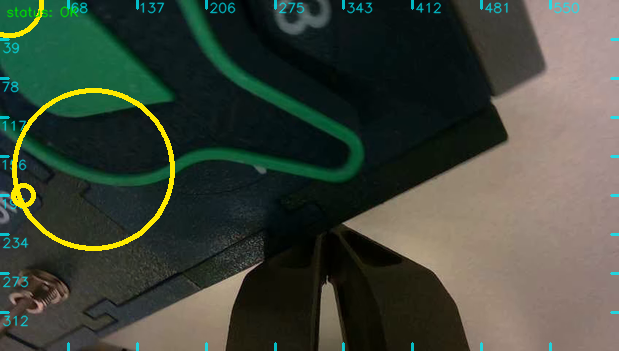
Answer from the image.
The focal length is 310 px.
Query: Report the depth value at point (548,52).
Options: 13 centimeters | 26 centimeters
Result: 13 centimeters
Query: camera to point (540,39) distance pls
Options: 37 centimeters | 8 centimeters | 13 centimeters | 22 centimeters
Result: 13 centimeters
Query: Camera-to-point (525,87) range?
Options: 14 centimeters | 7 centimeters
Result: 14 centimeters
